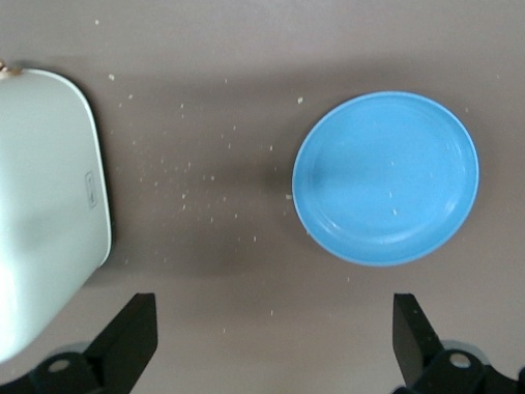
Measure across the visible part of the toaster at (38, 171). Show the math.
Real span ≈ 24.3 cm
Opposite edges: (38, 69), (38, 334)
Span in pixels = 334 − 69 = 265 px
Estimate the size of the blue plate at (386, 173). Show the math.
Real span ≈ 19.7 cm
Opposite edges: (293, 179), (477, 179)
Span in pixels = 477 − 293 = 184 px
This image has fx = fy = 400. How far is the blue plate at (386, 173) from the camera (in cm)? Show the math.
Distance from the camera = focal length × real span / span in pixels = 400 × 19.7 / 184 = 42.8 cm
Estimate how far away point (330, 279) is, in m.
0.493
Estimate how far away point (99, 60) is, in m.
0.408
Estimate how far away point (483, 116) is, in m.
0.430
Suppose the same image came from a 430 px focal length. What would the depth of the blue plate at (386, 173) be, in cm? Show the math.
Distance from the camera = focal length × real span / span in pixels = 430 × 19.7 / 184 = 46.0 cm
